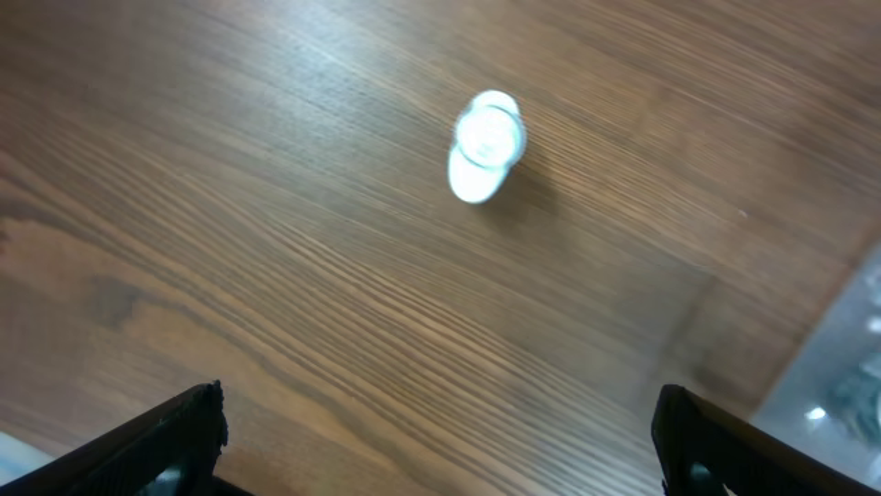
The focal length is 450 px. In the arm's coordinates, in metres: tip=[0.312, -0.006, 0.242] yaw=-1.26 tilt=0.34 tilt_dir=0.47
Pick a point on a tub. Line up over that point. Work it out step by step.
Tub: pixel (847, 372)
Going straight down, the gripper lands at: (459, 252)
Gap right in the image ≈ 0.302 m
Gap up in the image ≈ -0.089 m
Image right, in the arm's axes = (cos(yaw), sin(yaw)) = (cos(-1.26), sin(-1.26)) = (0.306, -0.952)
Image up, in the arm's axes = (-sin(yaw), cos(yaw)) = (0.952, 0.306)
Move = gap right * image right + gap up * image up = 0.302 * (0.306, -0.952) + (-0.089) * (0.952, 0.306) = (0.008, -0.315) m
Target = tip + move = (0.312, -0.006) + (0.008, -0.315) = (0.320, -0.321) m
Length of the move = sqrt(0.008^2 + (-0.315)^2) = 0.315 m
Already lined up (within 0.02 m)? 0.315 >= 0.02, so no
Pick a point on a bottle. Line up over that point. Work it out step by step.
Bottle: pixel (485, 143)
Going straight down, the gripper lands at: (459, 252)
Gap right in the image ≈ 0.014 m
Gap up in the image ≈ 0.071 m
Image right, in the arm's axes = (cos(yaw), sin(yaw)) = (cos(-1.26), sin(-1.26)) = (0.306, -0.952)
Image up, in the arm's axes = (-sin(yaw), cos(yaw)) = (0.952, 0.306)
Move = gap right * image right + gap up * image up = 0.014 * (0.306, -0.952) + 0.071 * (0.952, 0.306) = (0.072, 0.008) m
Target = tip + move = (0.312, -0.006) + (0.072, 0.008) = (0.384, 0.002) m
Length of the move = sqrt(0.072^2 + 0.008^2) = 0.072 m
Already lined up (within 0.02 m)? 0.072 >= 0.02, so no
